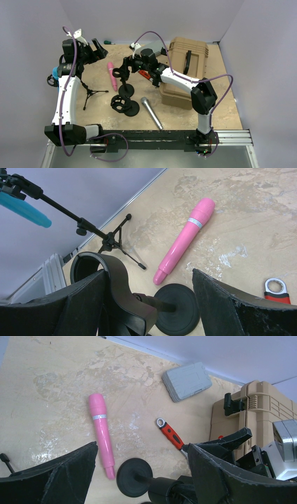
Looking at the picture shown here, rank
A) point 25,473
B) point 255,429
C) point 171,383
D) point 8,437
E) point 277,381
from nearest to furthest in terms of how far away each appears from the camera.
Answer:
point 25,473 → point 8,437 → point 255,429 → point 171,383 → point 277,381

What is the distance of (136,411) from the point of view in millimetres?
492

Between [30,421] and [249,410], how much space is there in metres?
0.595

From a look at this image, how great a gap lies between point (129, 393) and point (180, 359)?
284mm

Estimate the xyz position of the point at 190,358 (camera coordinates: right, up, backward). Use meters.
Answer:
(0.164, 0.264, -0.627)

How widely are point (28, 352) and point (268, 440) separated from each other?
0.686 m

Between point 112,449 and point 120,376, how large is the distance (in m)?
0.237

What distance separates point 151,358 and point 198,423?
30.9 centimetres

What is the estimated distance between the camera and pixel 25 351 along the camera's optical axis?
389 millimetres

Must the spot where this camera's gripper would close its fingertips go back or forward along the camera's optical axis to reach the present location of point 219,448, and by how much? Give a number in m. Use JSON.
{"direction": "forward", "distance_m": 0.125}

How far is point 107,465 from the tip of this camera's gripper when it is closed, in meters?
0.281

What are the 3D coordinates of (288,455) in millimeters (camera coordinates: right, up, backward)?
(166, -41, -179)

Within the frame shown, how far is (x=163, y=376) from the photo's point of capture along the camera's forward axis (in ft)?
1.784

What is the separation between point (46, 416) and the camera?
1.243ft

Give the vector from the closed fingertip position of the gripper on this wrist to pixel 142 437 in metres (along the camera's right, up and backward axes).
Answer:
(-0.017, -0.026, -0.334)

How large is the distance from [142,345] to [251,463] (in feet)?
1.677

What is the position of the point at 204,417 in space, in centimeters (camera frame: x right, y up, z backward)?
(21.8, 1.6, -61.5)

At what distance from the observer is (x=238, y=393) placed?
529mm

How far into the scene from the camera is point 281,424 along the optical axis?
0.189 metres

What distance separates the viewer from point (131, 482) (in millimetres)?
424

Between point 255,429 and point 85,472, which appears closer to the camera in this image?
point 85,472

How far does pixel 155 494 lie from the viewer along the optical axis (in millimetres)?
225

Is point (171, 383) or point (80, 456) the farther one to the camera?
point (171, 383)

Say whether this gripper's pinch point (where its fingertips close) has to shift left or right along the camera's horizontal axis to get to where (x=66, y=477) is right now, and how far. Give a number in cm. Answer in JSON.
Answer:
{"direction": "left", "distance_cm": 4.3}

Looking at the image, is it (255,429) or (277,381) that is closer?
(255,429)

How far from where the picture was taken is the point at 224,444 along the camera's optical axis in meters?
0.266

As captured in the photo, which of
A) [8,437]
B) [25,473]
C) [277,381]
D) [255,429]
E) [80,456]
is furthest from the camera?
[277,381]
